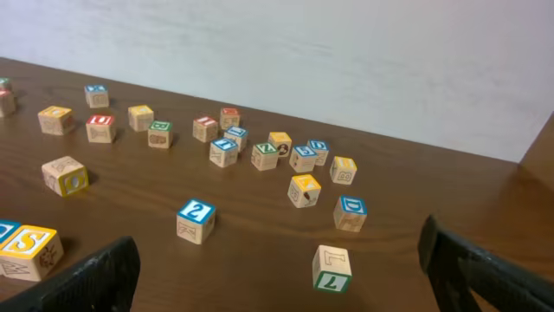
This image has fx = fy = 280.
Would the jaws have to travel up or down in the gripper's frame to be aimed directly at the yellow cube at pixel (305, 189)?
In the tool frame, pointing straight at the yellow cube at pixel (305, 189) requires the gripper to move down.
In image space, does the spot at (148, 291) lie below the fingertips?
Yes.
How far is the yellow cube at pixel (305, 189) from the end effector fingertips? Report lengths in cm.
About 26.2 centimeters from the yellow cube at pixel (305, 189).
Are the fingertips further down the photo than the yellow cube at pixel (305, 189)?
Yes.
